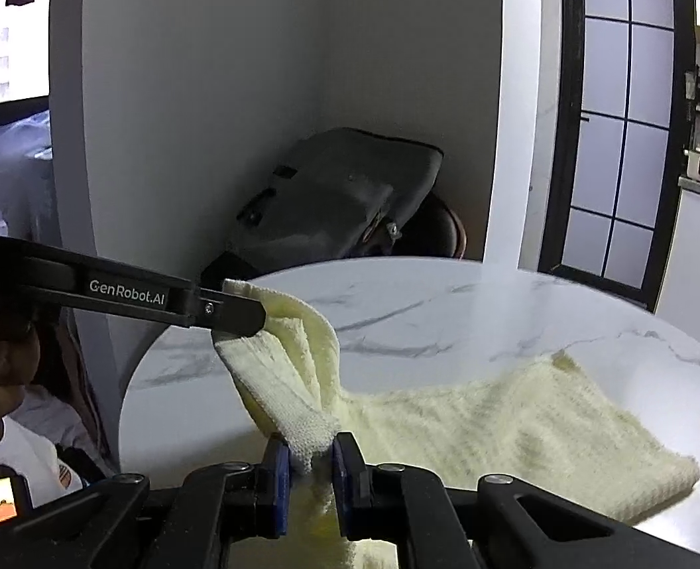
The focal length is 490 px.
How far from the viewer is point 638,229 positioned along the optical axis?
231.1cm

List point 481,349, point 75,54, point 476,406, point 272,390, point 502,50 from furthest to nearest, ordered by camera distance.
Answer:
point 502,50 → point 75,54 → point 481,349 → point 476,406 → point 272,390

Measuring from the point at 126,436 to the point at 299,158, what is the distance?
843mm

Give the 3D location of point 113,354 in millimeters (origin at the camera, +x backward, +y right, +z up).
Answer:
(-961, -507, -144)

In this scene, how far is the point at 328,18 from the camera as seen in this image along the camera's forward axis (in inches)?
42.97

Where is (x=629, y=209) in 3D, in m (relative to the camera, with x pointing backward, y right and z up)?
(-2.316, 1.499, 0.428)

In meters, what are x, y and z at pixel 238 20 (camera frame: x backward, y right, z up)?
(-0.935, -0.228, 0.574)

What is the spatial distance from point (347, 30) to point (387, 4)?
12.7cm

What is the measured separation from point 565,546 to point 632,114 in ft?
8.937

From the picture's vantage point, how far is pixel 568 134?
7.903ft

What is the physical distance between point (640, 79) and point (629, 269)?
102.9 centimetres

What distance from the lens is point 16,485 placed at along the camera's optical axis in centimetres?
45.1

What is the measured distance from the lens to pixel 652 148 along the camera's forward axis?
2.141 metres

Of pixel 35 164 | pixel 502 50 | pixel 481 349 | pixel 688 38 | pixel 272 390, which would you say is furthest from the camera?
pixel 688 38

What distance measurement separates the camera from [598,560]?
0.055 meters

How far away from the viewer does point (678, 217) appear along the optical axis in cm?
169.7

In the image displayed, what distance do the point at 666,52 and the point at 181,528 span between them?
9.132 ft

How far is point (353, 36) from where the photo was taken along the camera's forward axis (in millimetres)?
1067

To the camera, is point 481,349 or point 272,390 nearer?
point 272,390

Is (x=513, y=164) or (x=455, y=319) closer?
(x=455, y=319)

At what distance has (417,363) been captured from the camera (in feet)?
1.294

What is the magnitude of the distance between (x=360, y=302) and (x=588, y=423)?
26.2 cm

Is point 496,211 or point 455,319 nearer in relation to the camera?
point 455,319
